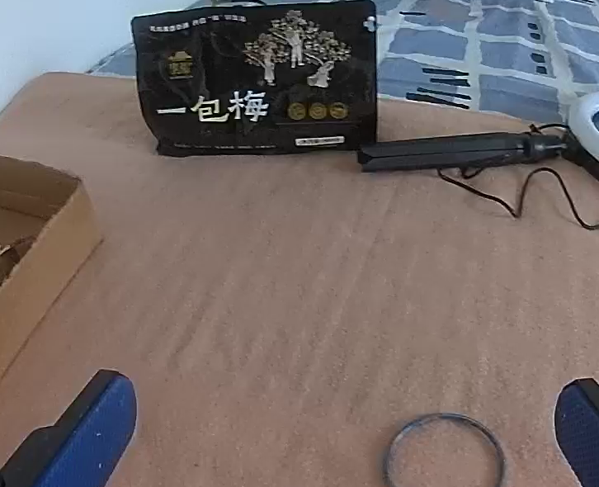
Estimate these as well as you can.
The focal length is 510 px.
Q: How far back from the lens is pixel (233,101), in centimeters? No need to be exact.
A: About 48cm.
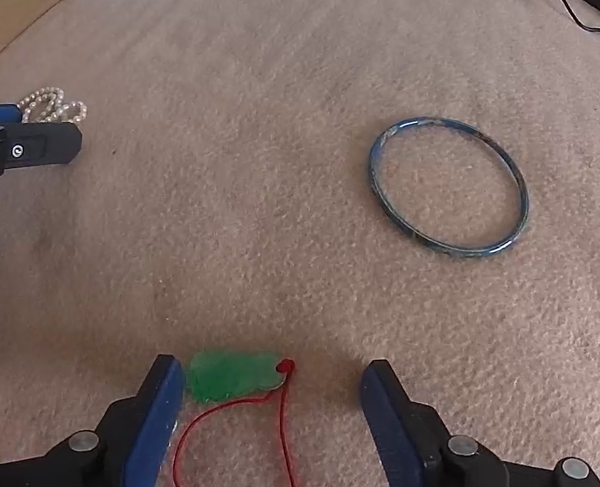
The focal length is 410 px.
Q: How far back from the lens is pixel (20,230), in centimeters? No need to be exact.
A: About 15cm.
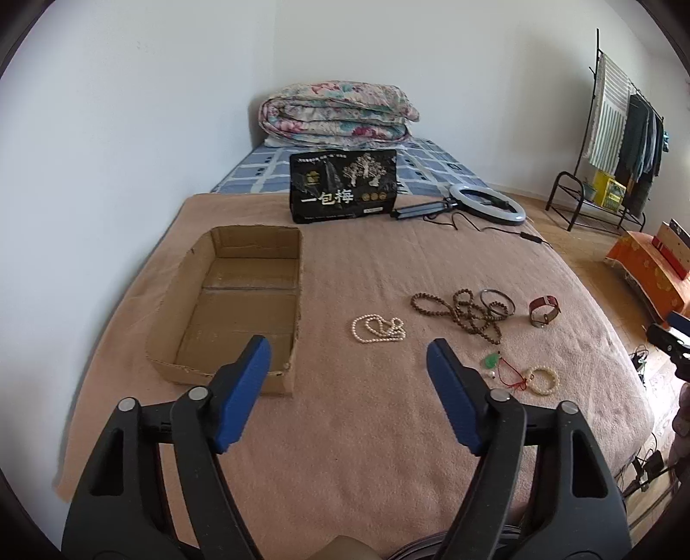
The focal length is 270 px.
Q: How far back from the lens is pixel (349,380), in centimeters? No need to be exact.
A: About 29cm.
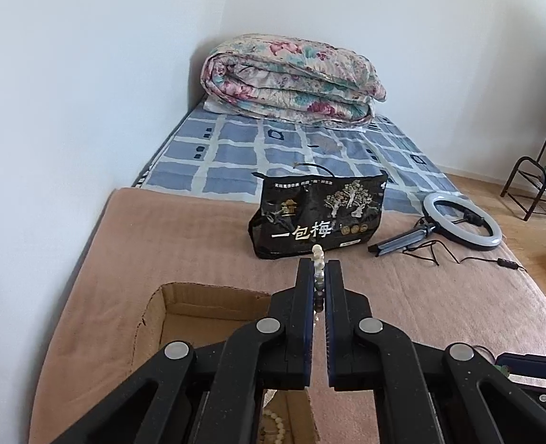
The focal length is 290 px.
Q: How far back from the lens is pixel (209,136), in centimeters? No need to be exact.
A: About 91cm.
